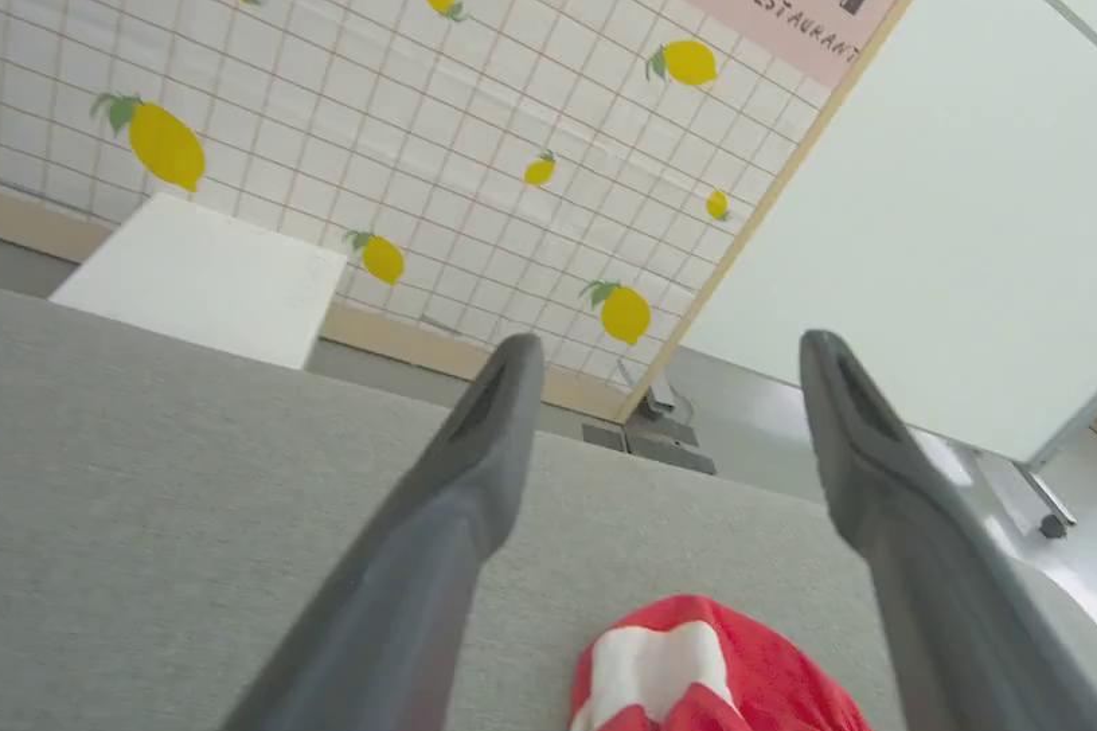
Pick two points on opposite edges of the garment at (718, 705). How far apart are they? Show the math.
Actual size: about 12.8 cm
Edge pixels: (572, 705), (855, 705)
Size in pixels = 855 - 572 = 283 px
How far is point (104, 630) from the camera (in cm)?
22.9
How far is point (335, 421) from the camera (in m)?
0.362
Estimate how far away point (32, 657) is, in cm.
21.1
